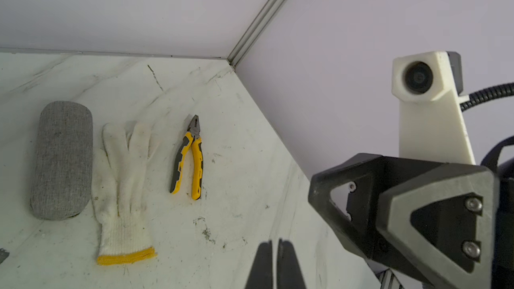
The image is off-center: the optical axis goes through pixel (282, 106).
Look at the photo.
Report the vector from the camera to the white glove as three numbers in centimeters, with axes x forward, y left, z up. [40.4, 23.1, -7.9]
